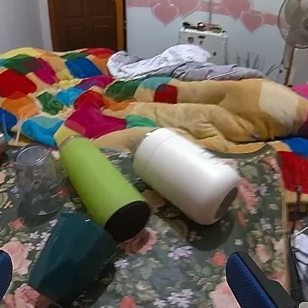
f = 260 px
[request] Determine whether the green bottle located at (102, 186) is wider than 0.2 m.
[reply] No.
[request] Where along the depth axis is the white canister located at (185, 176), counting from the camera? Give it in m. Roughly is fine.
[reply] 0.30
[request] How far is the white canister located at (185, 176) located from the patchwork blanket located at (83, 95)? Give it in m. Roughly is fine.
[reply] 0.58
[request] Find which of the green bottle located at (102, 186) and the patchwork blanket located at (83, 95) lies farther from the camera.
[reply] patchwork blanket
